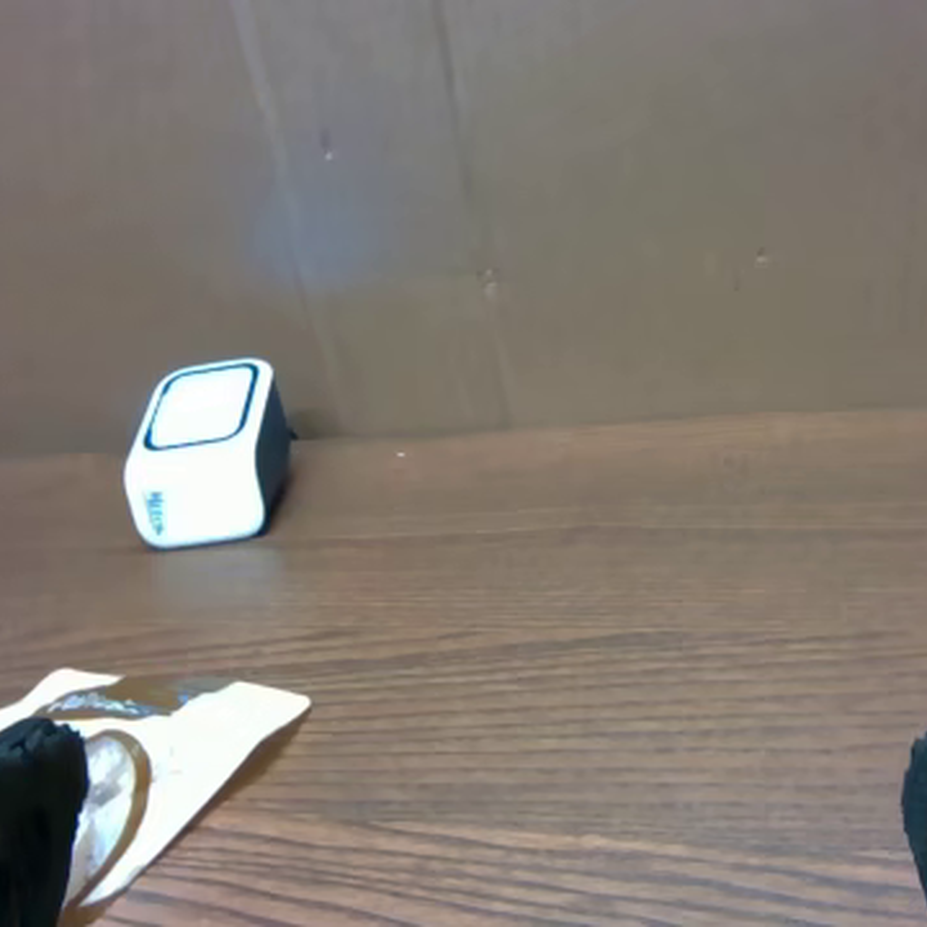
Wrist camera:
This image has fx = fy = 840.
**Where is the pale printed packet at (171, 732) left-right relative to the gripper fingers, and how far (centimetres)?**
Looks like 16.1cm left.

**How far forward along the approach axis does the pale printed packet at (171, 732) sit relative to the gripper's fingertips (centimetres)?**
Around 23.0cm forward.

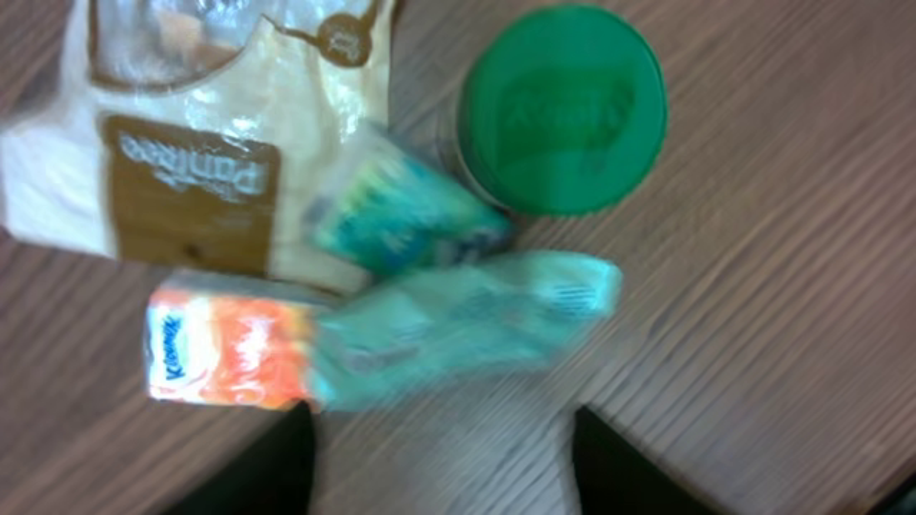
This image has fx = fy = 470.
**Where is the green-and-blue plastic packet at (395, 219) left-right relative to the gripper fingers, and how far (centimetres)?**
Looks like 2.7cm left.

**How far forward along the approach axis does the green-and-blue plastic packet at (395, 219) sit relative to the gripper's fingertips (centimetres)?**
Around 12.6cm forward.

